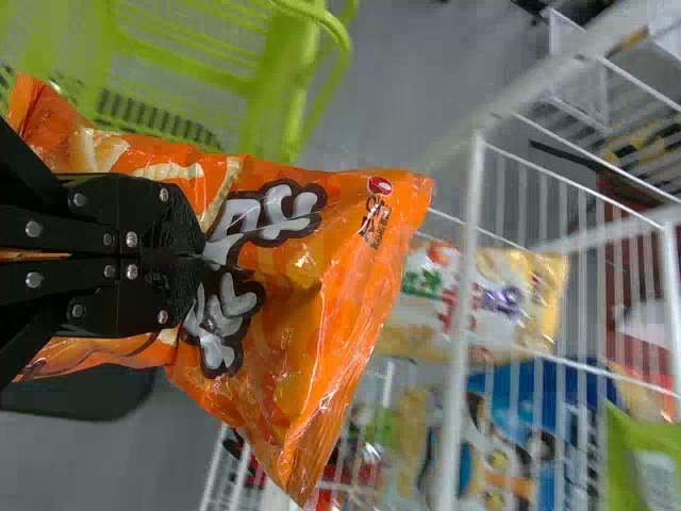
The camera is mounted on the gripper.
**Question:** need distance the spot at pixel <150, 213> to the spot at pixel <508, 106>
Report lengths in cm. Digits only.
**Answer:** 28.4

**Question:** Depth reading at the spot at pixel <190, 238>? Report lengths in cm. Digits only.
**Answer:** 16.5

**Question:** How far apart, point to point, are the spot at pixel <368, 27> and the spot at pixel <392, 111>? Report lengths in cm. Digits only.
**Answer:** 36.2

**Question:** How much larger is the depth of the spot at pixel <392, 111> than that of the spot at pixel <451, 447>? Report lengths in cm. Digits only.
**Answer:** 126.2

**Question:** Compute the depth of the spot at pixel <582, 468> in camera coordinates. Report lengths in cm. Digits only.
**Answer:** 37.8

